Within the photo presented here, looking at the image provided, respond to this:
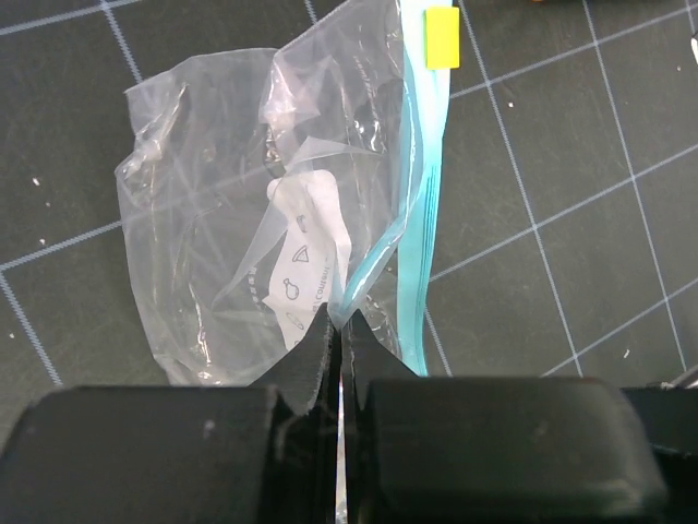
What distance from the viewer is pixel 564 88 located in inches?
12.42

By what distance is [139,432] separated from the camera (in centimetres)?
3.2

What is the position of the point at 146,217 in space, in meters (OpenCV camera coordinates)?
(-0.112, -0.026, 0.235)

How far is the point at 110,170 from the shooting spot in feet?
0.754

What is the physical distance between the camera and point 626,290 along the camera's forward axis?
1.129 ft

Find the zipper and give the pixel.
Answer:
(419,207)

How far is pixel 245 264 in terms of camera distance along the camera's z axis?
0.246 meters

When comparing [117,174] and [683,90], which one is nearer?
[117,174]

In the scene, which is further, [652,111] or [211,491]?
[652,111]

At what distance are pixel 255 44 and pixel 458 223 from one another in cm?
17.0

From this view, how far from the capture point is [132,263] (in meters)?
0.235

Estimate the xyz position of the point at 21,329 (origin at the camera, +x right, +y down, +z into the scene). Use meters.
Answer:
(-0.172, 0.034, 0.221)

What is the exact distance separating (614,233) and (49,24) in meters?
0.396

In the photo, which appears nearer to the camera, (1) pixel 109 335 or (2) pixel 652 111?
(1) pixel 109 335

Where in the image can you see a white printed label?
[308, 251]

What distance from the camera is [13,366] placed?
0.221 m

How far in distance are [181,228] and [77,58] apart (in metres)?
0.102

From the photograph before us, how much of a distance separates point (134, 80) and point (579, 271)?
32.7 centimetres

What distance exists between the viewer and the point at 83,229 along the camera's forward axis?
8.96 inches
